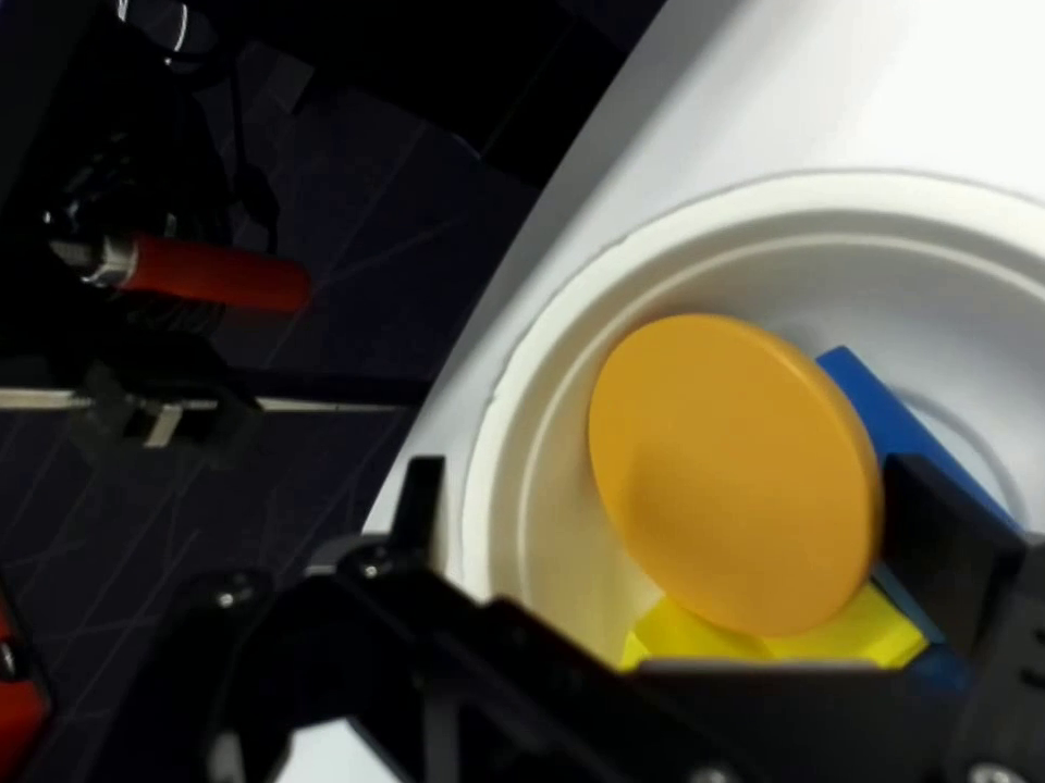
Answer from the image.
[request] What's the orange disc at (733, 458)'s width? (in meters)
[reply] 0.073 meters
